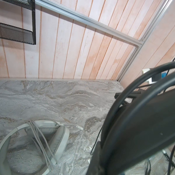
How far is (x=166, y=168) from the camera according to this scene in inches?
18.67

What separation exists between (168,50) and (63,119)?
0.80 m

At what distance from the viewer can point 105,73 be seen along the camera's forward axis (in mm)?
892

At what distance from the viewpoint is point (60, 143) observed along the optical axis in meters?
0.35

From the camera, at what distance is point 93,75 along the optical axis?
0.85 meters

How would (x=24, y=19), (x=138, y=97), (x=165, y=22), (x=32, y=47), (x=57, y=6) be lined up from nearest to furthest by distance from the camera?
(x=138, y=97), (x=57, y=6), (x=24, y=19), (x=32, y=47), (x=165, y=22)

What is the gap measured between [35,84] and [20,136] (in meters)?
0.27

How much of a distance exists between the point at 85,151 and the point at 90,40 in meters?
0.58

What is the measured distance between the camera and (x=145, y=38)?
73.0 cm

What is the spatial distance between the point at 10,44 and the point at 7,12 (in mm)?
124

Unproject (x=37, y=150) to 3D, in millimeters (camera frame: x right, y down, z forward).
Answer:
(-184, 224, 403)

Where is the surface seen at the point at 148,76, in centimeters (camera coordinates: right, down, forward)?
(4.7, -0.8, 7.0)

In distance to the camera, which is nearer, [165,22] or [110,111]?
[110,111]

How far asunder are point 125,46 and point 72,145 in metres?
0.74

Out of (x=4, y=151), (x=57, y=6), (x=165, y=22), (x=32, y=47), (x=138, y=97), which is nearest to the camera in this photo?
(x=138, y=97)

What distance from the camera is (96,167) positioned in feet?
0.21

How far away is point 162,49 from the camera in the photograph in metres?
0.65

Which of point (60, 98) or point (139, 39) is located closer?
point (60, 98)

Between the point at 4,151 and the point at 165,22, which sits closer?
the point at 4,151

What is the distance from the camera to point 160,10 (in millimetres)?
624

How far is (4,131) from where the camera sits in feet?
1.38

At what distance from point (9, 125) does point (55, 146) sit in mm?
226

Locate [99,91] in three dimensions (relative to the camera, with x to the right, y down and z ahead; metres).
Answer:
(0.094, 0.033, 0.750)
